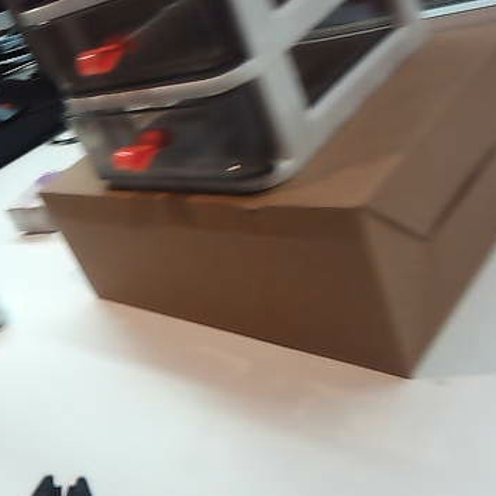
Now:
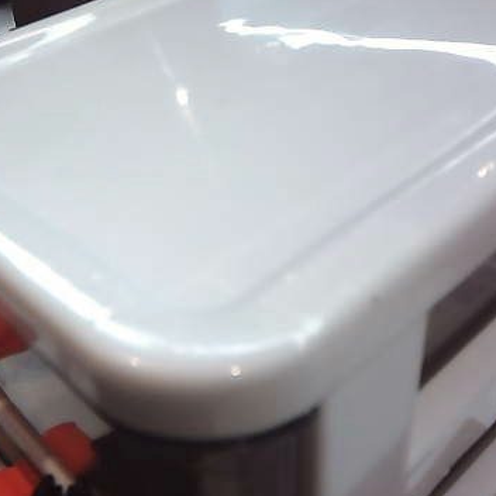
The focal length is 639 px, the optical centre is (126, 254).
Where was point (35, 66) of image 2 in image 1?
out of view
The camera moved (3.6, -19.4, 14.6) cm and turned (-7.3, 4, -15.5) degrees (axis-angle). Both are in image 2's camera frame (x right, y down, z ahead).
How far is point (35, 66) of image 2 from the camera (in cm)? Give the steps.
Same point in image 1: out of view, so can't triangulate
Depth ≈ 14.0 cm
